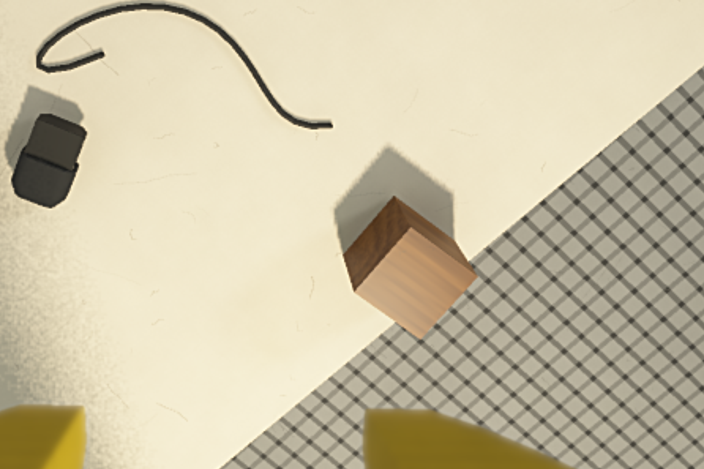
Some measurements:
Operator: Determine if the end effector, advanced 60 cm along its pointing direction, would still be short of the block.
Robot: no
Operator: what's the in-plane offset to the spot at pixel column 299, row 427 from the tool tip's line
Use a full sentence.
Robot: Depth aside, aligning with the spot at pixel column 299, row 427 needs a move of 3.6 cm to the right and 22.7 cm down.
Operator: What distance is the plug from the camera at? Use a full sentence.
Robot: The plug has a depth from the camera of 37.9 cm.
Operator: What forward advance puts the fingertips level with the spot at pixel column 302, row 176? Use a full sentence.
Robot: The fingertips would come level with the spot at pixel column 302, row 176 after a forward move of 30.0 cm.
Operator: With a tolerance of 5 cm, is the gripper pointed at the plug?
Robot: no
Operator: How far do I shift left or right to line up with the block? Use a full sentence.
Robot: With respect to the gripper tips, the lateral displacement of the block is 8.0 cm to the right.
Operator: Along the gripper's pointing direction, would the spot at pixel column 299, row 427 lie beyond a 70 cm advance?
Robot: no
